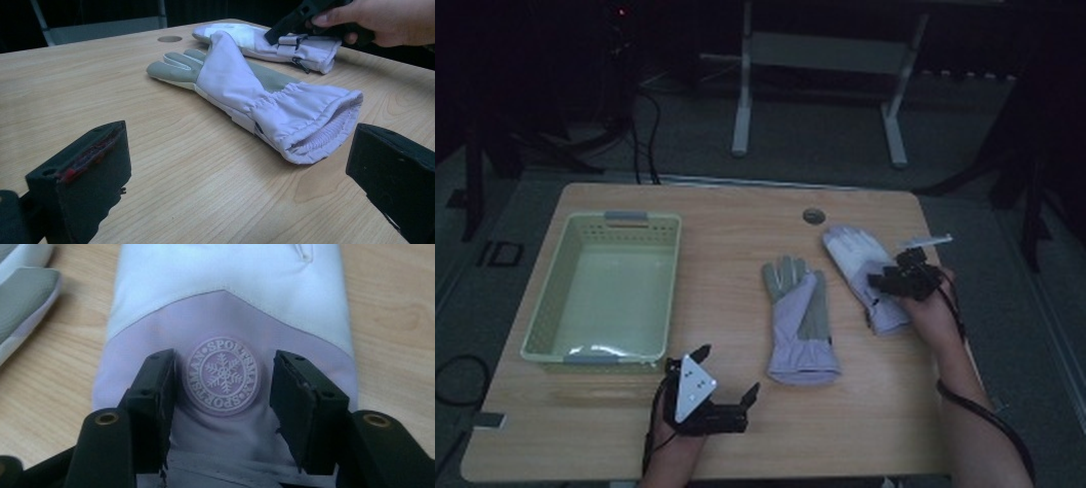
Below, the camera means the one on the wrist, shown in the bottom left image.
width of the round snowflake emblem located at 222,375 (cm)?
It measures about 2.5 cm.
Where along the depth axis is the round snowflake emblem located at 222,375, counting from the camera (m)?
Estimated at 0.094 m.
